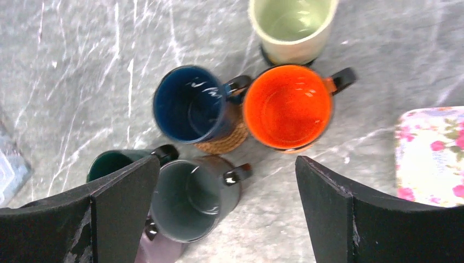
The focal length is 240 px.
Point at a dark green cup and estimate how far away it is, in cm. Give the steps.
Position in the image: (113, 160)
Endpoints: (89, 168), (176, 149)
Size in the image = √((176 − 89)² + (168 − 149)²) = 89 px
Actual size ≈ 11.3 cm
Distance from the camera = focal length × actual size ÷ size in the image = 240 × 11.3 ÷ 89 = 30.5 cm
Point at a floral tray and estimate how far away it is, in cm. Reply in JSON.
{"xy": [429, 134], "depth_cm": 27.6}
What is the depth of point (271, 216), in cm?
32.5
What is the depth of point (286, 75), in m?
0.251
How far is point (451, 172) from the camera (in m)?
0.268
